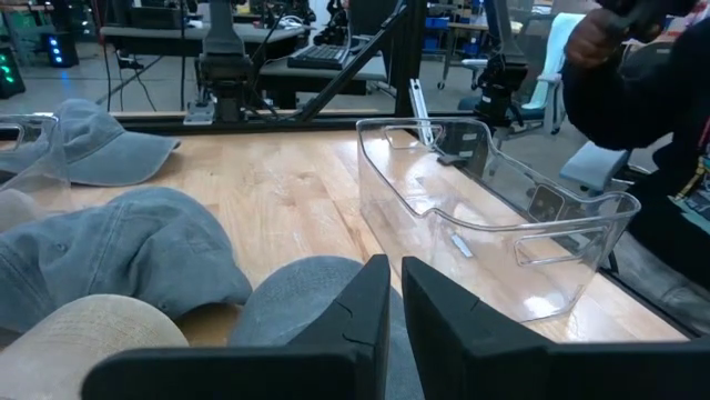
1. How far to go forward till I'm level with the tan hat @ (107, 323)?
Approximately 76 mm.
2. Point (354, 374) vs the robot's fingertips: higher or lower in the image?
Lower.
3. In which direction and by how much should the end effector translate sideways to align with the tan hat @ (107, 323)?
Left by 158 mm.
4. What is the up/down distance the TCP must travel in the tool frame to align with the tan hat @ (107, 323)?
Down by 83 mm.
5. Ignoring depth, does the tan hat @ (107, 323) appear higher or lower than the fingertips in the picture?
Lower.
